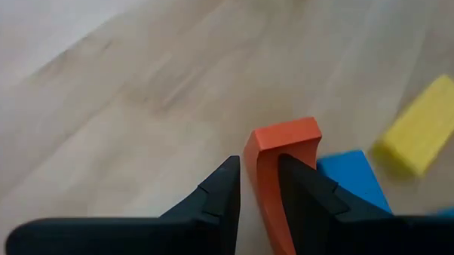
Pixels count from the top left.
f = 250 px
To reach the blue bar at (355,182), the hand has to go right.
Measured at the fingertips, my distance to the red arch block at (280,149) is 16 mm.
